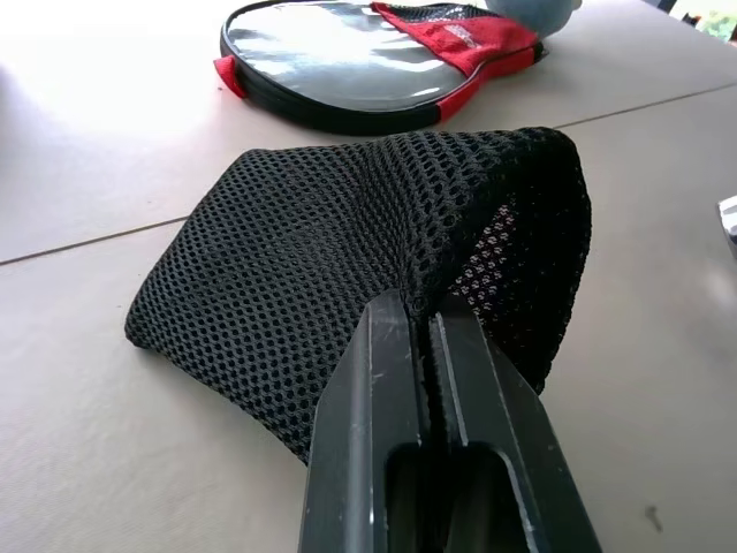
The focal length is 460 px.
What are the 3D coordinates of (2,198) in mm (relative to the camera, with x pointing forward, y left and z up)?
(222, 181, 40)

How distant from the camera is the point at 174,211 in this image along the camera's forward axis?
9.30 inches

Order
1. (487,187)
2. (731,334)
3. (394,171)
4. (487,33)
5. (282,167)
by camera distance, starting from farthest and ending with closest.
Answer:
(487,33) > (731,334) > (282,167) > (394,171) > (487,187)

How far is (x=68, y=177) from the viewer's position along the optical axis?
0.24 meters

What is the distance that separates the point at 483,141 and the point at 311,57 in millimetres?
253

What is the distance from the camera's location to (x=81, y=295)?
19.3cm

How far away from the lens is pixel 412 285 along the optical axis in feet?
0.27

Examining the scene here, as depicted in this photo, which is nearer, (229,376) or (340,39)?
(229,376)

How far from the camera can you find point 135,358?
17.7 centimetres

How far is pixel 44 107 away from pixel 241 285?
0.23m

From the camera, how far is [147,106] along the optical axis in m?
0.29

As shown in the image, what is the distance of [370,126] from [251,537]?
0.776 feet

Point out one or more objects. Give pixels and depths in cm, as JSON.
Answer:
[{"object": "black drawstring pouch", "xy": [344, 264], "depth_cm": 13.8}]

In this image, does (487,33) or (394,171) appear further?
(487,33)

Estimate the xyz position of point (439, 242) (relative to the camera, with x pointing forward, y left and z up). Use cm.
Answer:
(8.2, -1.3, 0.6)

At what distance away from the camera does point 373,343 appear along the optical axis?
0.07m

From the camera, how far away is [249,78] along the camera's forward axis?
0.29 meters

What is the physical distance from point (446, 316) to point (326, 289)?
0.217ft
